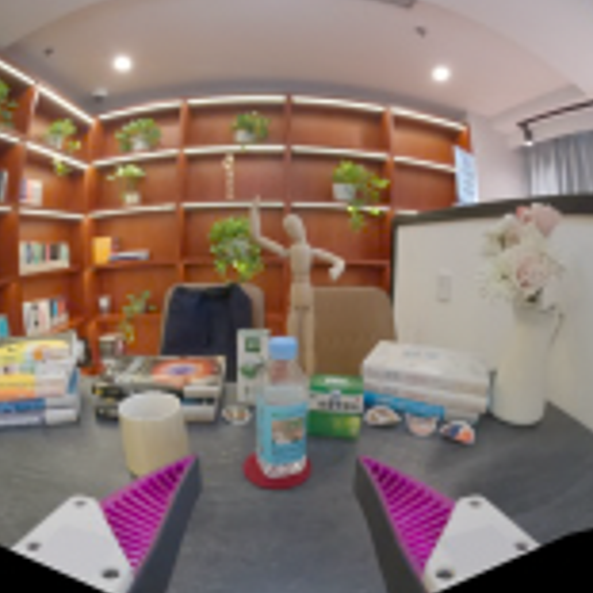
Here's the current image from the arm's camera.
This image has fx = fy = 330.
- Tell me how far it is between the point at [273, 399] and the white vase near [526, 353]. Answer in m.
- about 0.42 m
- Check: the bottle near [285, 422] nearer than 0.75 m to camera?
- yes
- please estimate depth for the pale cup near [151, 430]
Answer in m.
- about 0.33 m
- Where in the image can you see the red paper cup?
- There isn't a red paper cup in this view.
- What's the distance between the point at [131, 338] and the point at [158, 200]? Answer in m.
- about 1.11 m
